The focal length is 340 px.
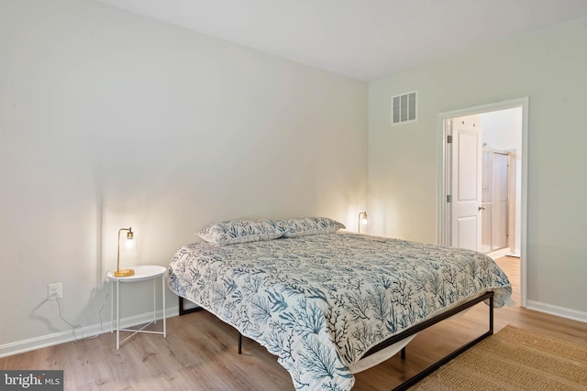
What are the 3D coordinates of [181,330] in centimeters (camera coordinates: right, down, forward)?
(-90, 107, 273)

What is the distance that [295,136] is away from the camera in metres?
3.91

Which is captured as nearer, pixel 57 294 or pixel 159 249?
pixel 57 294

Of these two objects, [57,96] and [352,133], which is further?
[352,133]

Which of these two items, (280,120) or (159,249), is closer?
(159,249)

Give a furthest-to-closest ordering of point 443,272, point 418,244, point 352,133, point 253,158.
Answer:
point 352,133 > point 253,158 > point 418,244 > point 443,272

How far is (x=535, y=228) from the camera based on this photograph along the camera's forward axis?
3.19m

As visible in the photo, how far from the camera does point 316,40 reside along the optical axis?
3.33 metres

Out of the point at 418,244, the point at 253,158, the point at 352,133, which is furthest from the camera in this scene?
the point at 352,133

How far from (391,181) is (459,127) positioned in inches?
39.9

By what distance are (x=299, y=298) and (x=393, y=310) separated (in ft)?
1.82

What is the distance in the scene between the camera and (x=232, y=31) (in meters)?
3.15

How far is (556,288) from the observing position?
3.08 meters

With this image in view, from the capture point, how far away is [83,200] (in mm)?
2611

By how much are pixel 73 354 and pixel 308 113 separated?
315 cm

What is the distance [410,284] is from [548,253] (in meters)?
2.01

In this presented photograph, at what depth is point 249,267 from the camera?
2.17 meters

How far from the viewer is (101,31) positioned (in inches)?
105

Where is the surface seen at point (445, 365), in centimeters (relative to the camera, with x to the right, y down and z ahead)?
(96, 108, 217)

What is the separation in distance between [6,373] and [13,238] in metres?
0.85

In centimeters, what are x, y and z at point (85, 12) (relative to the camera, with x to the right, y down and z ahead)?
(-157, -139, 259)

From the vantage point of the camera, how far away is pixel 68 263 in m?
2.57

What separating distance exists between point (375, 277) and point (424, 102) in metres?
2.87
